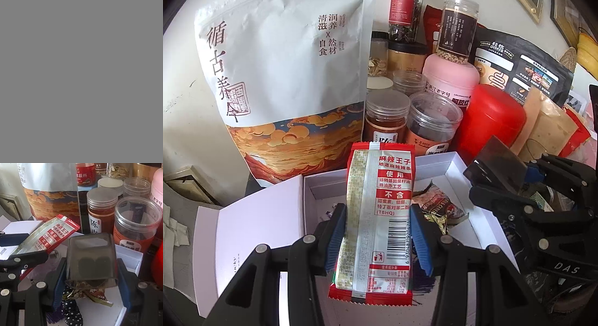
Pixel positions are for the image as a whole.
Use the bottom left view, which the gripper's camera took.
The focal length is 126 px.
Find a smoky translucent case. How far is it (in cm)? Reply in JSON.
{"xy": [92, 258], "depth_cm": 10.6}
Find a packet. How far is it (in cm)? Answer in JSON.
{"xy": [51, 235], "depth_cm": 17.1}
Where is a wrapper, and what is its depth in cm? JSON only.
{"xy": [93, 294], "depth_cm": 16.5}
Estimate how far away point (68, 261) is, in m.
0.11
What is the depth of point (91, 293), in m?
0.17
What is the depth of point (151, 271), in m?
0.23
